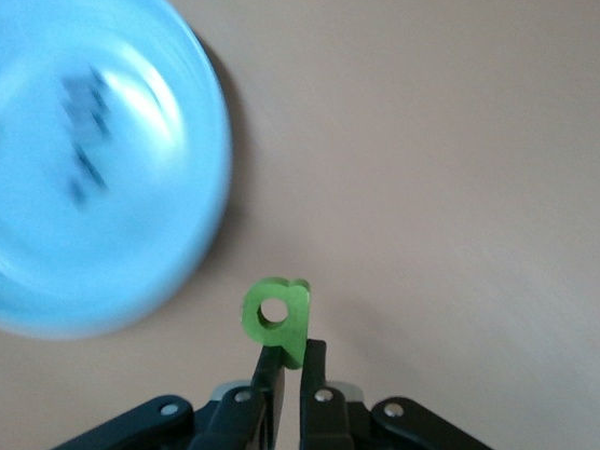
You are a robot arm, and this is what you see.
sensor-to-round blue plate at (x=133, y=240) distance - 24.4 cm
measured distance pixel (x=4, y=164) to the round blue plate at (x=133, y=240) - 9.1 cm
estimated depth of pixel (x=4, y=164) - 25.3 cm
